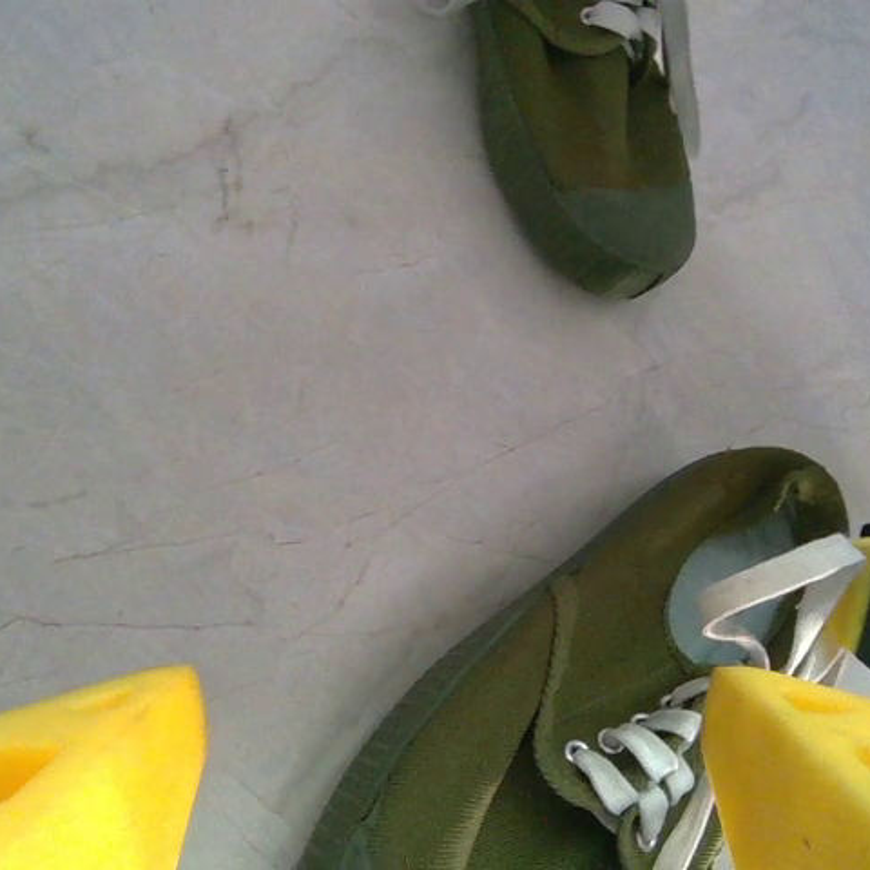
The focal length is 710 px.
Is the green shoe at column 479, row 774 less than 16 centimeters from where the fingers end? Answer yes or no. Yes
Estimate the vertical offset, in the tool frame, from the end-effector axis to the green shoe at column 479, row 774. 8.8 centimeters down
